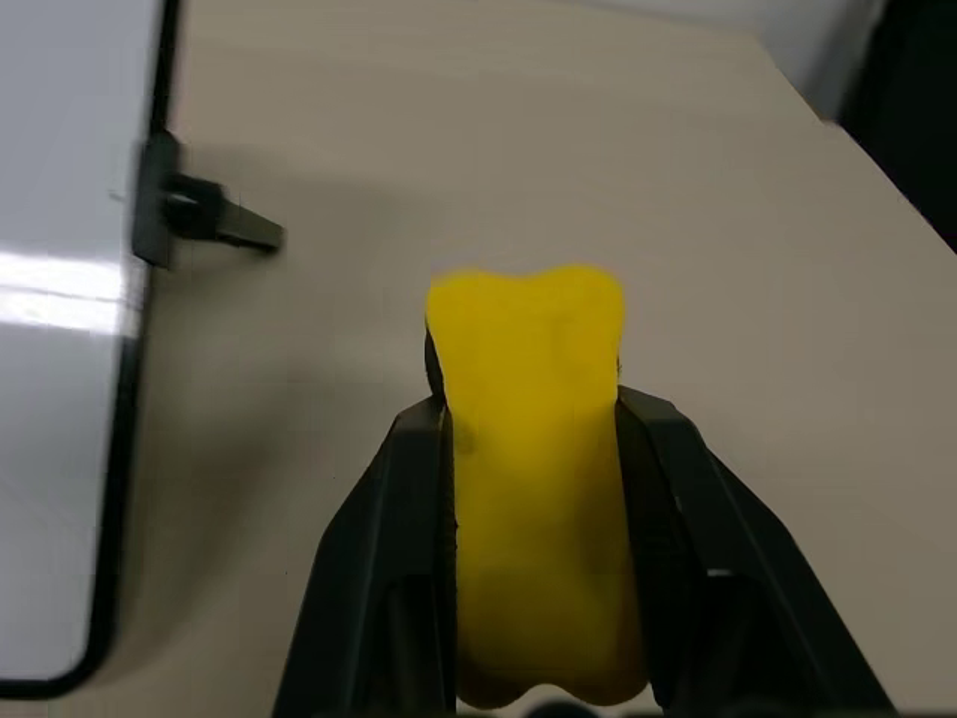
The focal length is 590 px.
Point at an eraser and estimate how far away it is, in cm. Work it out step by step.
Position in the image: (531, 495)
Edge pixels: (523, 275), (547, 683)
Apparent size = √((547 - 523)² + (683 - 275)²) = 409 px
True size ≈ 6.1 cm
Distance = focal length · true size / apparent size = 590 · 6.1 / 409 = 8.8 cm
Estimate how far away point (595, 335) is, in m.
0.096
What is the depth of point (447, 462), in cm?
8.1
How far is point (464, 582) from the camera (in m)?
0.081
